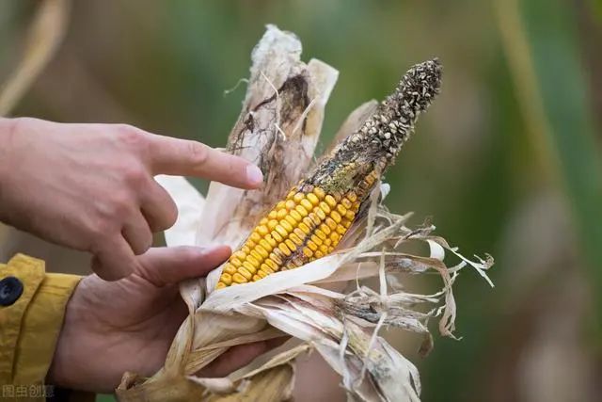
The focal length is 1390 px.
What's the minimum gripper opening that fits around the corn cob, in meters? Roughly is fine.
0.04 m
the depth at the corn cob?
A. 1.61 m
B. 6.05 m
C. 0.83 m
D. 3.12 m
C.
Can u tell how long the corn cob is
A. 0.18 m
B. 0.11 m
A.
